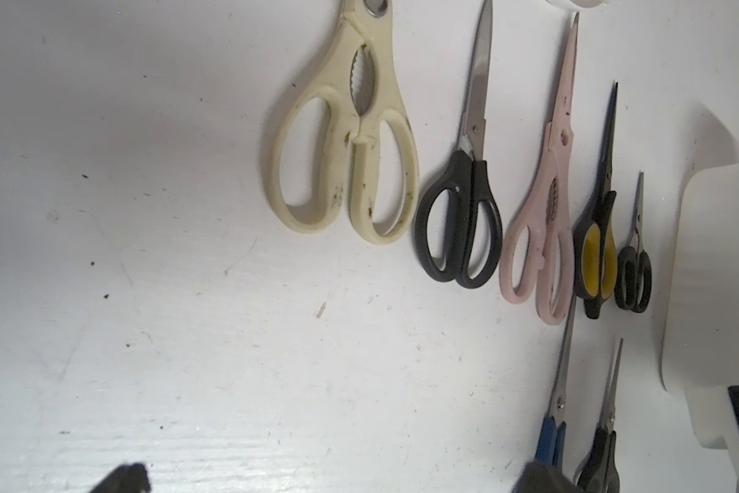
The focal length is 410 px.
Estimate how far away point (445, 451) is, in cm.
25.2
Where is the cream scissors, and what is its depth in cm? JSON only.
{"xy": [364, 21], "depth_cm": 19.8}
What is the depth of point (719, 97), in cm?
46.6
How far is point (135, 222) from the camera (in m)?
0.16
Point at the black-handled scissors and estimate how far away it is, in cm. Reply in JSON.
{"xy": [633, 280], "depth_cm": 35.7}
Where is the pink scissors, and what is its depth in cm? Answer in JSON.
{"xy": [544, 216], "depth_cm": 28.5}
